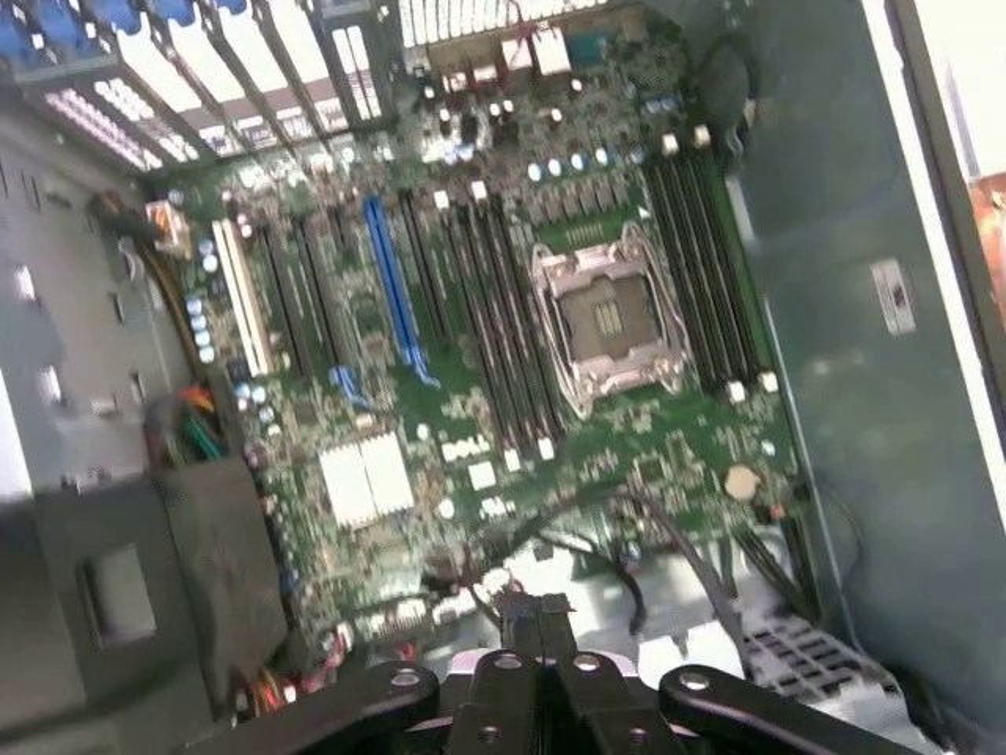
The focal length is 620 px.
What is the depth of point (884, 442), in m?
0.292
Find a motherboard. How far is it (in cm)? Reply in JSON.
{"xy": [473, 315], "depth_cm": 35.9}
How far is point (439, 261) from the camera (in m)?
0.359
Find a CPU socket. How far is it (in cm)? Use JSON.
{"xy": [605, 302], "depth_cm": 36.3}
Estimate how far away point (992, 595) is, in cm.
24.3
